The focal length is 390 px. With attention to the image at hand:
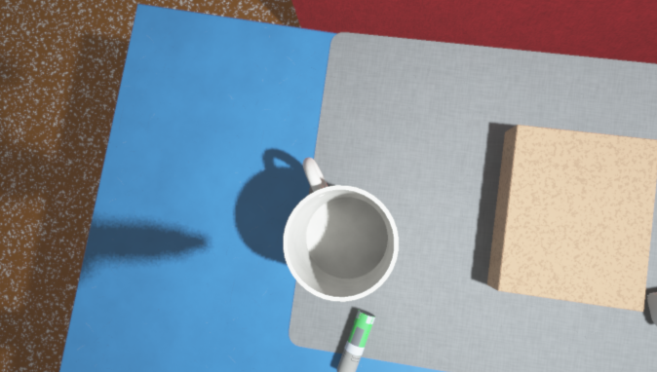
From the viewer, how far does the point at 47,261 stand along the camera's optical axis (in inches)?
56.27

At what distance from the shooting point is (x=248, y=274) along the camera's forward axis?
1.361 feet

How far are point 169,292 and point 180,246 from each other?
5.1 cm

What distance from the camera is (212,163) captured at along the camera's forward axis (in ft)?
1.41

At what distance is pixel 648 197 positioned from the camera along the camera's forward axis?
350mm

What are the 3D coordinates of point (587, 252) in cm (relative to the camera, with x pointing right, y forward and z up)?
(23.6, 35.0, -6.1)

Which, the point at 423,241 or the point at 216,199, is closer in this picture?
the point at 423,241

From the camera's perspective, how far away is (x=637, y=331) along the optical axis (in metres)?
0.37

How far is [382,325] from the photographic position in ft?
1.30

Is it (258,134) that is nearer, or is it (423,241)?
(423,241)

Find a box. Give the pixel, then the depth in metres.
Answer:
(574,216), 0.354 metres

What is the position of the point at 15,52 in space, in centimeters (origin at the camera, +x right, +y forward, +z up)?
(-118.0, 151.5, 50.3)

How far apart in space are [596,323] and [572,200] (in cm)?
13.1

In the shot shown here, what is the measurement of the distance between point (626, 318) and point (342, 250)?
11.28 inches

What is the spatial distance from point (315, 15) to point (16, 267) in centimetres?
138.9

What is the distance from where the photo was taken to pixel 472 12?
0.97 m

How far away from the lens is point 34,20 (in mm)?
1519

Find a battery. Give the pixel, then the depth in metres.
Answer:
(355, 344), 0.379 metres

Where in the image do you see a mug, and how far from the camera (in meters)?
(339, 240), 0.404 meters
